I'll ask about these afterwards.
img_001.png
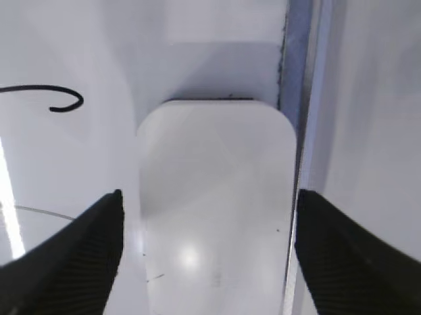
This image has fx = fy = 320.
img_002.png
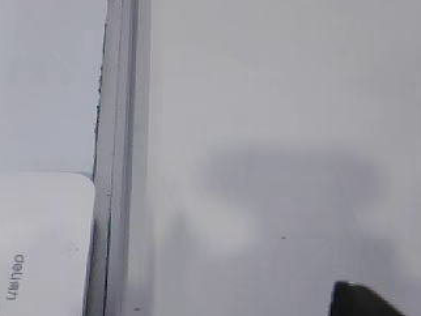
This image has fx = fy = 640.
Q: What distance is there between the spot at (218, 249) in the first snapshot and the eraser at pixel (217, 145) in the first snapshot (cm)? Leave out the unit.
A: 4.7
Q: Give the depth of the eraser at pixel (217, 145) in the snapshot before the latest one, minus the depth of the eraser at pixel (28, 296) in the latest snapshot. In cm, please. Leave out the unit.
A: -15.1
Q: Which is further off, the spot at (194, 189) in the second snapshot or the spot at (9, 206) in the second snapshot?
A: spot at (194, 189) in the second snapshot
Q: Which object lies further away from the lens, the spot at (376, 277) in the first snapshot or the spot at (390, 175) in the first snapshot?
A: spot at (390, 175) in the first snapshot
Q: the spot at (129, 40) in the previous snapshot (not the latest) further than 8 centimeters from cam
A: Yes
